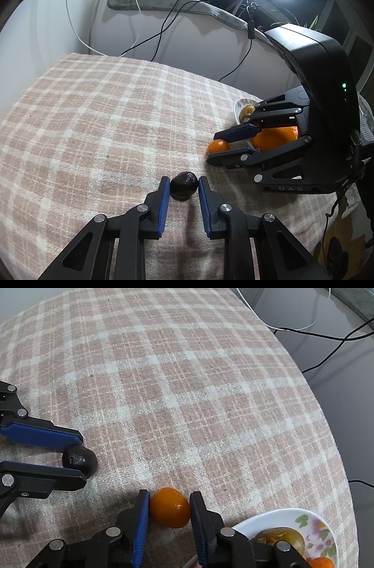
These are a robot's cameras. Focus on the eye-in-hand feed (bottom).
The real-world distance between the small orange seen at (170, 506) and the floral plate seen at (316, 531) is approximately 4.9in.
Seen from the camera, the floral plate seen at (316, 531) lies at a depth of 4.2in.
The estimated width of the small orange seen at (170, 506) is 1.1in.
